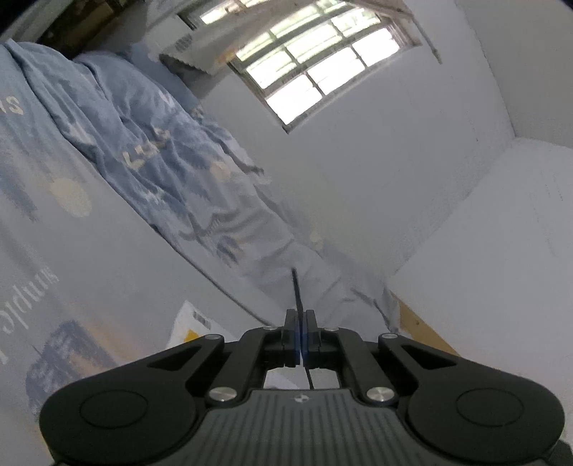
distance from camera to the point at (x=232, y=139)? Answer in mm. 1100 millimeters
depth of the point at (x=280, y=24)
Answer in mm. 1084 millimeters
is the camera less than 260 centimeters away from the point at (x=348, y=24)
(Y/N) Y
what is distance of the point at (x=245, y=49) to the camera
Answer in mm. 1097 millimeters
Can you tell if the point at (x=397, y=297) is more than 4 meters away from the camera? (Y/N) N
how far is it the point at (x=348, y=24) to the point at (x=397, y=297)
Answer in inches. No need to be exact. 70 inches
